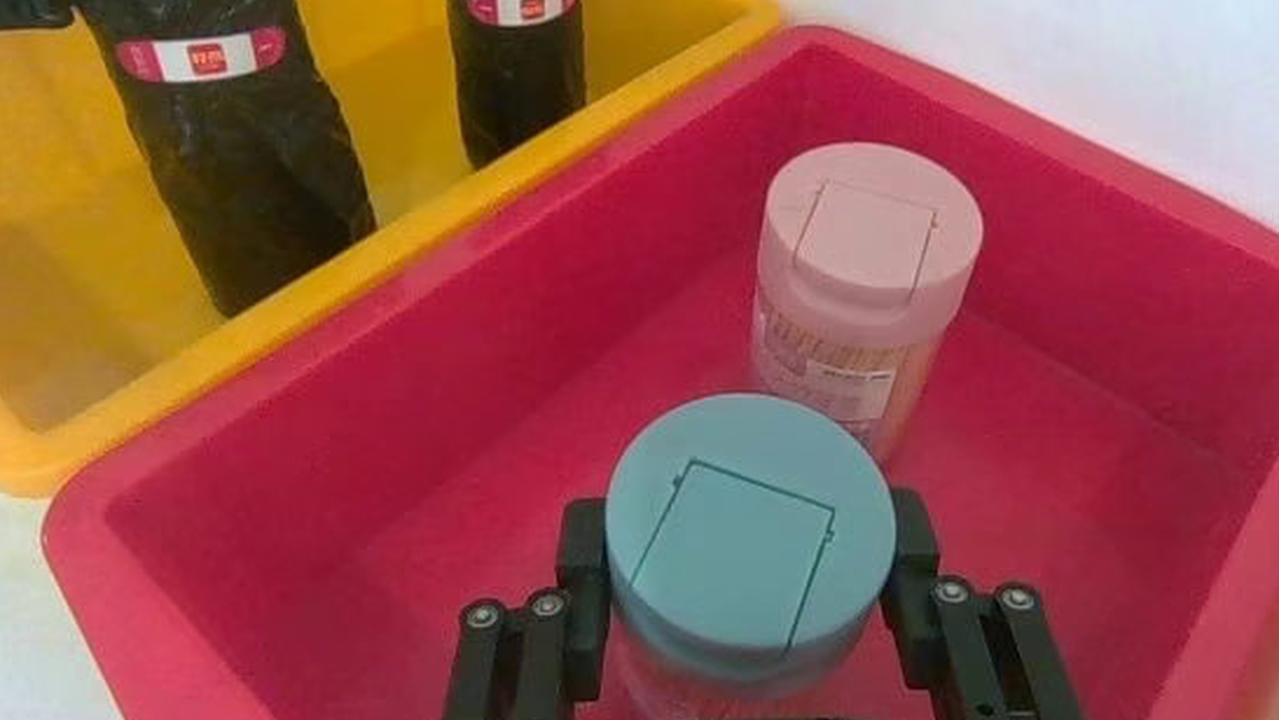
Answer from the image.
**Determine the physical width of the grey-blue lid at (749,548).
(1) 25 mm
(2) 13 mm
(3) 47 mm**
3

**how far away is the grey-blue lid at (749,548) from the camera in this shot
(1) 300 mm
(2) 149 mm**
2

